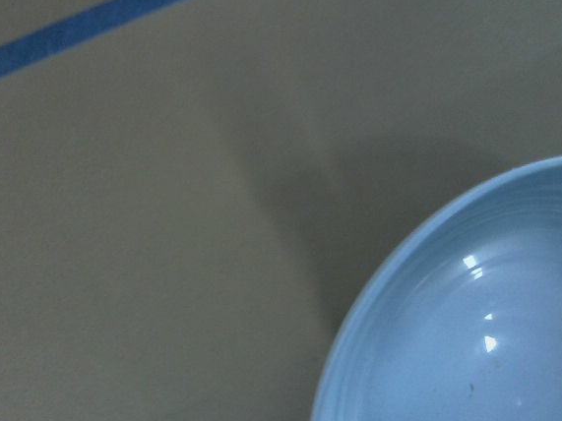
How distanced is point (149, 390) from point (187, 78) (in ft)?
0.447

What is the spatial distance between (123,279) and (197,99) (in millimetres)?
83

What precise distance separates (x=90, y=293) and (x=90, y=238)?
0.024 meters

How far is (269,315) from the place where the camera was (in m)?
0.203

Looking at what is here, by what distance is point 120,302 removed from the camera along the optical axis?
0.643ft

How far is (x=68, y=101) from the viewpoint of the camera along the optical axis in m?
0.189

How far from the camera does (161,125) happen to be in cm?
19.5

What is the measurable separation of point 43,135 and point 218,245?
85 mm

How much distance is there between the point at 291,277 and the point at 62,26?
0.467 ft

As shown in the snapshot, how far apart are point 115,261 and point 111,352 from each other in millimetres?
40

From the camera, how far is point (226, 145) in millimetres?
199

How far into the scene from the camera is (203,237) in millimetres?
199

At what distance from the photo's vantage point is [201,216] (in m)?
0.198

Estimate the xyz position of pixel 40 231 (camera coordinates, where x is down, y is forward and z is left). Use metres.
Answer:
(0.009, 0.190, 0.100)

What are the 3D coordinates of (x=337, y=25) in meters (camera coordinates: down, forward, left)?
(-0.082, 0.203, -0.025)

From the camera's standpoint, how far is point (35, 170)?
0.620 feet

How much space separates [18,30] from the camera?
18.5 cm

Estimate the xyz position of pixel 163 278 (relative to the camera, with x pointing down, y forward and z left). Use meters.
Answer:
(0.030, 0.198, 0.051)
